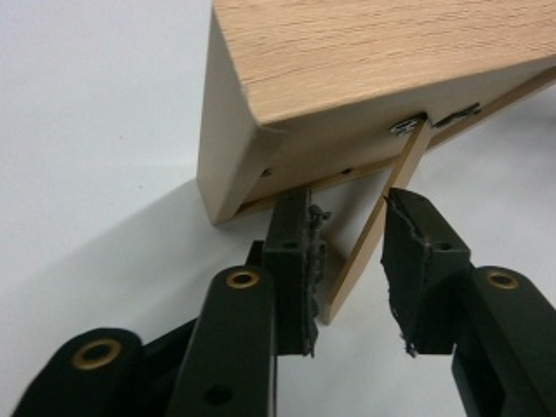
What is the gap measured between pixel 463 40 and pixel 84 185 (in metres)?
0.17

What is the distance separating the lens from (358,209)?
0.19 meters

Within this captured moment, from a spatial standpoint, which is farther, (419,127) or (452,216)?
(452,216)

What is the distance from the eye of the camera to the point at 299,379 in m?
0.15

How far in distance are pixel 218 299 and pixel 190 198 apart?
0.13 metres

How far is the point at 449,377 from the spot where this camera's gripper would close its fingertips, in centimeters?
8.7

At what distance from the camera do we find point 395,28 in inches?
2.99

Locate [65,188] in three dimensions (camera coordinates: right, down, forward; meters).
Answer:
(-0.099, -0.009, 0.187)

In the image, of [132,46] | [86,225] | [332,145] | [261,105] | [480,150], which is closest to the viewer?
[261,105]

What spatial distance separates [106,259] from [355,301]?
10.9cm

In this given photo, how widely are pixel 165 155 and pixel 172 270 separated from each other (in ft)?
0.21

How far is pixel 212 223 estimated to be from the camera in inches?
6.92

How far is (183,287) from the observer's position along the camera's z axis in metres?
0.16

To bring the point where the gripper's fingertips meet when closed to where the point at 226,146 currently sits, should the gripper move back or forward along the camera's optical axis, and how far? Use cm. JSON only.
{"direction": "back", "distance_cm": 3.1}

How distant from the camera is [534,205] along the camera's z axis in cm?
19.9

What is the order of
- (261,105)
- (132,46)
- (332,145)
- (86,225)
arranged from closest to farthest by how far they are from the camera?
(261,105), (332,145), (86,225), (132,46)

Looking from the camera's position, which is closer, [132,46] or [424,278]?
[424,278]

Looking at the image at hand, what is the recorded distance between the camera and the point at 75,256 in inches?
6.65

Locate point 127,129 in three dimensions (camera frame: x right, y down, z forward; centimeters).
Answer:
(-7.9, -4.2, 20.9)

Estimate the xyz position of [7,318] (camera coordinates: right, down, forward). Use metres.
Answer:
(-0.103, 0.042, 0.154)

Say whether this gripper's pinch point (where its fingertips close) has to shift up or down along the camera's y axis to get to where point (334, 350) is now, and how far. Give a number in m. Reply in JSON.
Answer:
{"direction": "down", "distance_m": 0.050}

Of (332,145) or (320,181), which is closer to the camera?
(332,145)

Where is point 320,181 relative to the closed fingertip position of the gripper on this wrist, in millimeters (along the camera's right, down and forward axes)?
(1, -21, 74)

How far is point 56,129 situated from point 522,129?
0.28 meters

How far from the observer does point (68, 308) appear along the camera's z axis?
0.16 metres

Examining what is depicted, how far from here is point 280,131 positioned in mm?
70

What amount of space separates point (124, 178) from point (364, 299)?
129 millimetres
